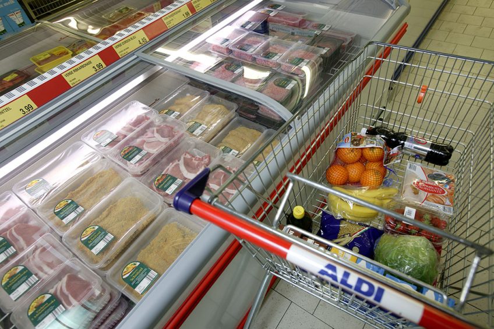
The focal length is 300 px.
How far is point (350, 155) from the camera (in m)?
1.547
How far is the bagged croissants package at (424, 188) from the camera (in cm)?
138.2
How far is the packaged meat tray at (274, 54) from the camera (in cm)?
211.1
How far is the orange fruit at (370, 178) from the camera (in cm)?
149.8
